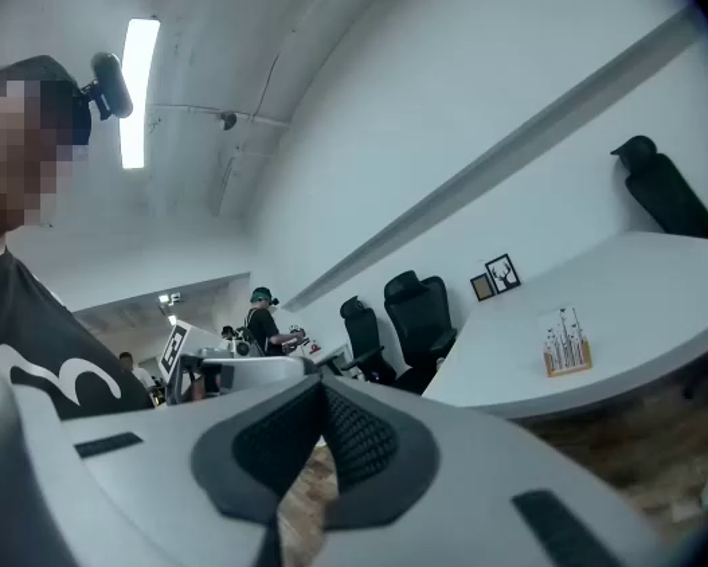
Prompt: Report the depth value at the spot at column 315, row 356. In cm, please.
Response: Around 229 cm.

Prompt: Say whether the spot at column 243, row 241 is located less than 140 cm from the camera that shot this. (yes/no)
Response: No

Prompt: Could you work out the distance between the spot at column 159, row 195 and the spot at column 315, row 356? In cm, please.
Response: They're about 287 cm apart.

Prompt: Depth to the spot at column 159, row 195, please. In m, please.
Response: Around 1.79 m.

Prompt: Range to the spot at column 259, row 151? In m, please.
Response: The depth is 1.95 m.

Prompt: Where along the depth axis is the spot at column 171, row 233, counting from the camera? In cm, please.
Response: It's roughly 212 cm from the lens.

